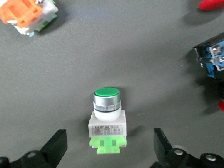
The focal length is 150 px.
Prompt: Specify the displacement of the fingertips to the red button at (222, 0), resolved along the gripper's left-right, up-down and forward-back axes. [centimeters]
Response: Go 9.2 cm right, 13.1 cm up and 3.6 cm back.

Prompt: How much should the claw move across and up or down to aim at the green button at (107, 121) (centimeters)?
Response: The offset is 0.2 cm left and 2.6 cm up.

